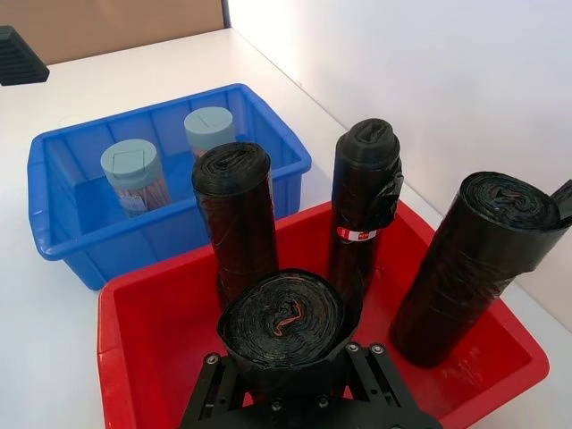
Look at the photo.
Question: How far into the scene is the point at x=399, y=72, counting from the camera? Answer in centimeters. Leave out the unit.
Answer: 36.0

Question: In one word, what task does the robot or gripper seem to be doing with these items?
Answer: Sorting

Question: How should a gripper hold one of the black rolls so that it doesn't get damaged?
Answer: Grip it gently but firmly around its sides so the thin plastic doesn't tear.

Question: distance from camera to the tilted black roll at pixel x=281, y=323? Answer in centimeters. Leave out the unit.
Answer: 12.8

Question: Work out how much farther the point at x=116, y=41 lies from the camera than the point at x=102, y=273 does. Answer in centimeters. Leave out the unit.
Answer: 35.2

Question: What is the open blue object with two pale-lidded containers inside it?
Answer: A plastic bin

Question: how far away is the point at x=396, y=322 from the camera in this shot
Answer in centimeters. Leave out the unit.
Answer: 27.7

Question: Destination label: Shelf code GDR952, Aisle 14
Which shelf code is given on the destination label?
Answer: The shelf code is GDR952.

